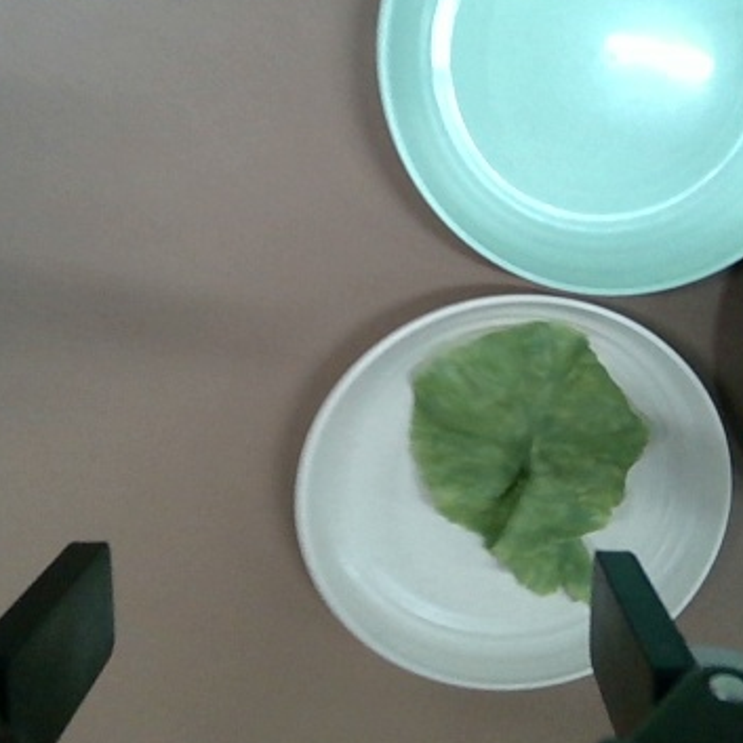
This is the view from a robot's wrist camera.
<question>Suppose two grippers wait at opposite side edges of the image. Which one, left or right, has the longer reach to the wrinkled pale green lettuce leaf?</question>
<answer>Left.</answer>
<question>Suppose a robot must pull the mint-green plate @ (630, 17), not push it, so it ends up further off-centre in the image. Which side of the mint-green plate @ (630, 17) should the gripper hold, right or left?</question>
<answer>Right.</answer>
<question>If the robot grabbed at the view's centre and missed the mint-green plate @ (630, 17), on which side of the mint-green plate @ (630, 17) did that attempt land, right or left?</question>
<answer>Left.</answer>
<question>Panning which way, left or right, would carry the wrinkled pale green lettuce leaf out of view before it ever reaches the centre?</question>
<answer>Left.</answer>
